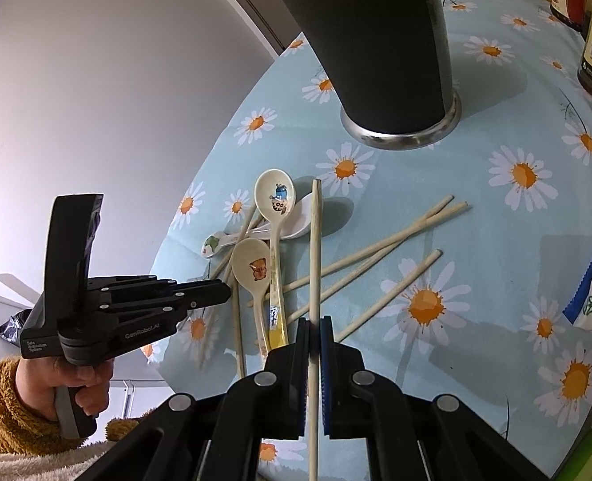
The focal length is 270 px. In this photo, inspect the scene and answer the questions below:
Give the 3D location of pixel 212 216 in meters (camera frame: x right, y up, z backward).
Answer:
(-0.092, 0.027, -0.293)

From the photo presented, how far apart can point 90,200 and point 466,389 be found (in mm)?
265

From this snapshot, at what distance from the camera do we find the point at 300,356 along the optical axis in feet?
0.296

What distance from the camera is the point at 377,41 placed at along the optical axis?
0.129 m

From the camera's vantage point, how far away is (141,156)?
3.797ft

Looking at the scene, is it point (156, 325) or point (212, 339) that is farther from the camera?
point (212, 339)

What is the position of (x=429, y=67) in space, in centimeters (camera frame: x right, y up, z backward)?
(8.9, 12.2, -14.4)

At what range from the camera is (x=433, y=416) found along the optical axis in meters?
0.056

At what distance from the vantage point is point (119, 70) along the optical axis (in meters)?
0.878

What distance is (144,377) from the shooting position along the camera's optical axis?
3.291ft

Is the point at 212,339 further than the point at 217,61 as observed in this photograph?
No

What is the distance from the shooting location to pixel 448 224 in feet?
0.574

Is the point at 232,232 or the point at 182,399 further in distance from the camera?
the point at 232,232

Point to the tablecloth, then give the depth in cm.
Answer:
[515,248], 14.5 cm

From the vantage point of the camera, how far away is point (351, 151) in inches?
9.29

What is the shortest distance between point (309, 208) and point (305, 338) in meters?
0.133

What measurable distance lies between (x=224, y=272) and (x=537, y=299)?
0.266m

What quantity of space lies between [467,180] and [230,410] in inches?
8.29
